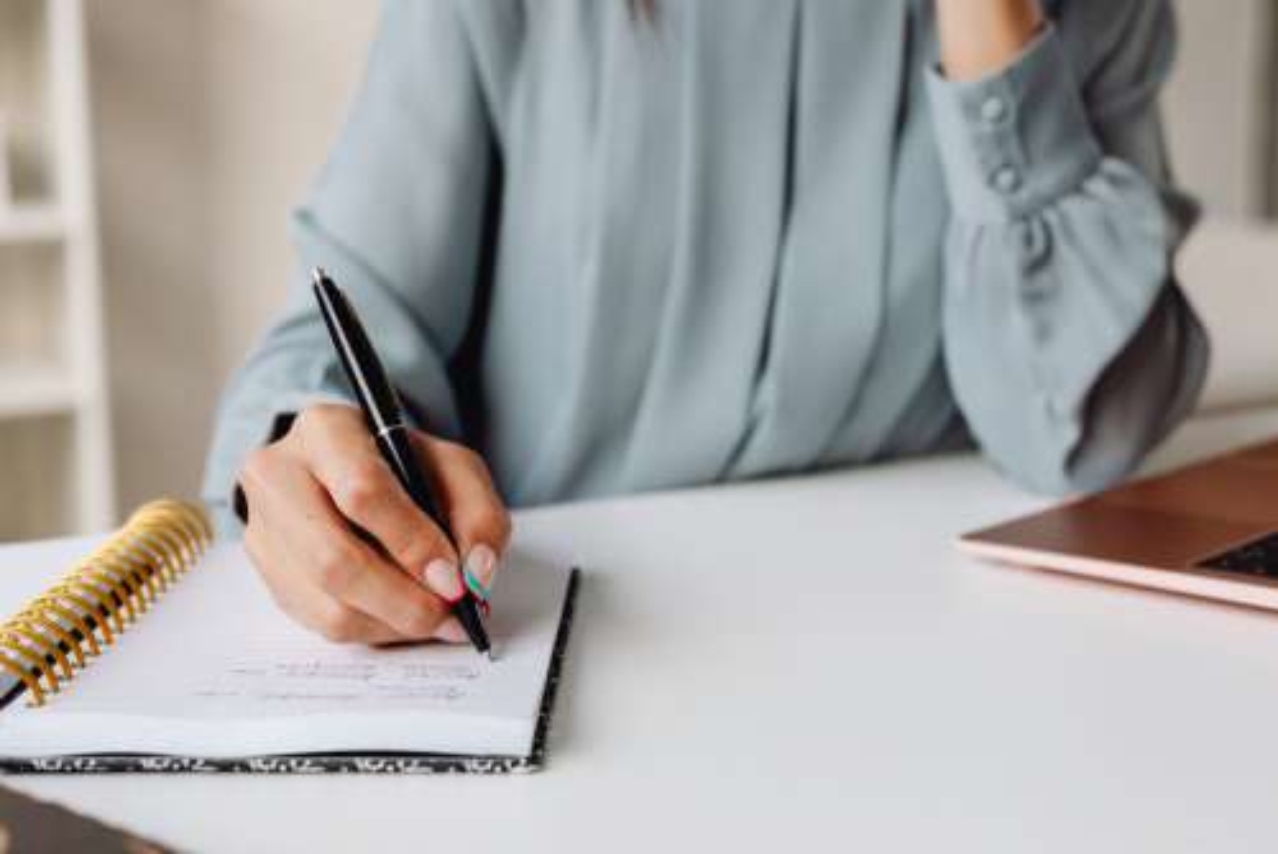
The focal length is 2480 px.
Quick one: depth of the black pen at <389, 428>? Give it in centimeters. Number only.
76.0
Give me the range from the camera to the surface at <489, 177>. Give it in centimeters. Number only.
106.4
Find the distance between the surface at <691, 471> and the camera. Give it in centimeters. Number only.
105.8
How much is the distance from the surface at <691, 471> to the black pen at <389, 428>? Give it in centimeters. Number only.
31.4
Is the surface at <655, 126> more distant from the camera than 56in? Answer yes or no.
no
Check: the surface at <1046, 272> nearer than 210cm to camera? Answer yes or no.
yes
